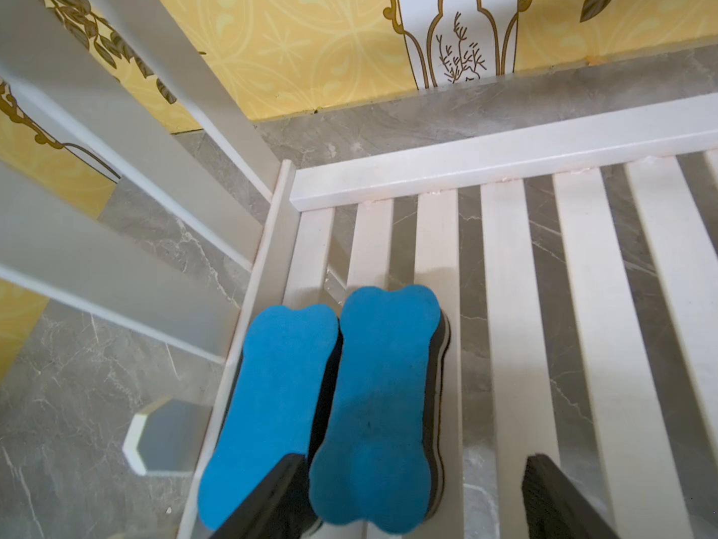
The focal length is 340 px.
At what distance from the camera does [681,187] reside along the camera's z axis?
4.78 inches

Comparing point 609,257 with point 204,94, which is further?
point 204,94

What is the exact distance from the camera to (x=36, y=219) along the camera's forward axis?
9.7cm

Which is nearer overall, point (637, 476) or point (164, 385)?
point (637, 476)

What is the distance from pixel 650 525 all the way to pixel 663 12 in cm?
45.9

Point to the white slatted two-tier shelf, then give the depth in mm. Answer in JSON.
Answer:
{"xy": [491, 170], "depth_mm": 152}

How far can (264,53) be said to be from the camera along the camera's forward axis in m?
0.46

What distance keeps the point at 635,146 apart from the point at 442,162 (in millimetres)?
82

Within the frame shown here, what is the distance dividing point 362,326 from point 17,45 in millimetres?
112

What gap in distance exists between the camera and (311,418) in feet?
0.38

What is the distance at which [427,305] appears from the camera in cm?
11.9

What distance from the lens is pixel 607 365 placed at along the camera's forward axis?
0.10m

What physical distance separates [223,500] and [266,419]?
0.03 m

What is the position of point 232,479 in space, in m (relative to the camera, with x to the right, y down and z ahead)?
(-0.040, 0.064, 0.116)

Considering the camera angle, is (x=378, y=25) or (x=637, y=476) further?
(x=378, y=25)

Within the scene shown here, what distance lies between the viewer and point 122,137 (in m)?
0.12

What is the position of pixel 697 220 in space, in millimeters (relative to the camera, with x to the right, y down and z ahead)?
(131, -18, 114)

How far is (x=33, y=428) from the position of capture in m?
0.38
